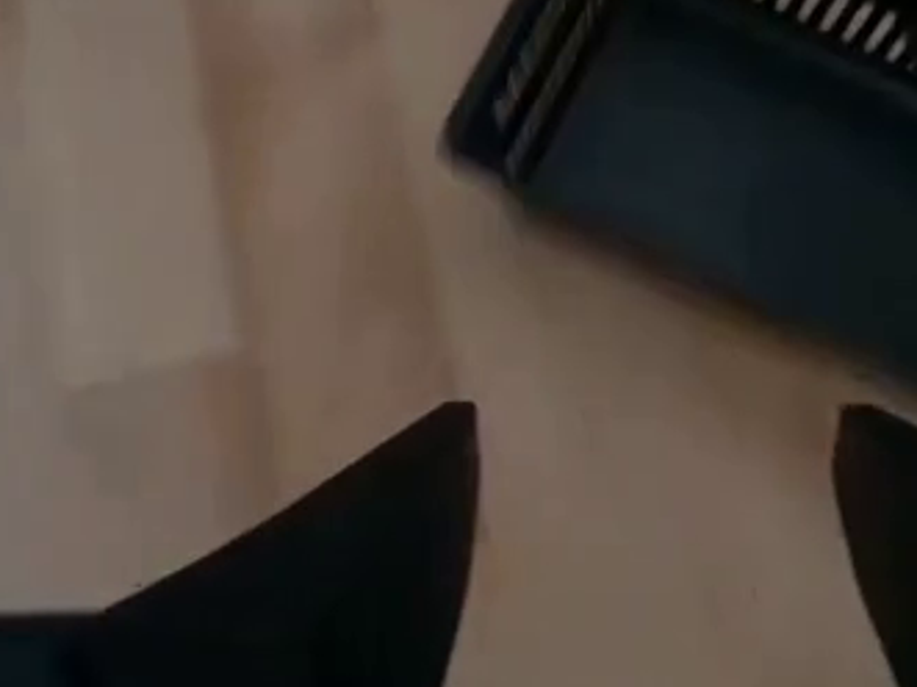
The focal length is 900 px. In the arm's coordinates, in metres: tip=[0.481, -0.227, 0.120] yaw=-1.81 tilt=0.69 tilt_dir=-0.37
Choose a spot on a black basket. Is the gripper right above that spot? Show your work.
Black basket: pixel (810, 90)
Spot straight below the gripper: (578, 536)
Error right in the picture ≈ 0.070 m
Error up in the picture ≈ 0.132 m
Picture right, in the arm's axes = (cos(yaw), sin(yaw)) = (cos(-1.81), sin(-1.81)) = (-0.237, -0.972)
Picture up, in the arm's axes = (-sin(yaw), cos(yaw)) = (0.972, -0.237)
Move = error right × picture right + error up × picture up = 0.070 × (-0.237, -0.972) + 0.132 × (0.972, -0.237) = (0.112, -0.099) m
Target = tip + move = (0.481, -0.227) + (0.112, -0.099) = (0.593, -0.326) m
Distance to move = √(0.112² + (-0.099)²) = 0.149 m
Lined up (within 0.02 m)? 0.149 ≥ 0.02, so no
